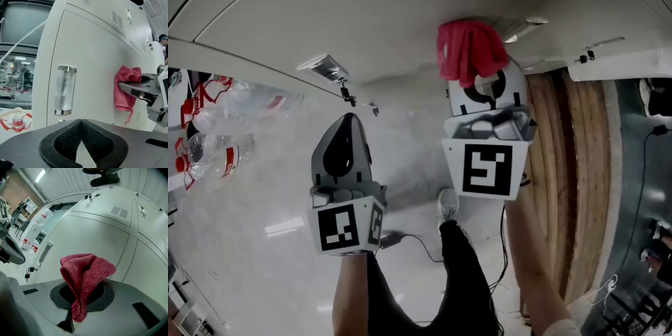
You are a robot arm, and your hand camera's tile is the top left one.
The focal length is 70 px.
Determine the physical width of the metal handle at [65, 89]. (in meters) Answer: Looks like 0.039 m.
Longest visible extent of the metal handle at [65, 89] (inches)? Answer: 4.3 in end to end.
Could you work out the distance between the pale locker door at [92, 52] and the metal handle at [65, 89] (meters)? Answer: Around 0.113 m, point to point.
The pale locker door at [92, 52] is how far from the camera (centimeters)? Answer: The depth is 17.6 cm.
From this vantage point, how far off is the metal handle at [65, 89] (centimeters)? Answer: I'd say 15.4 cm.
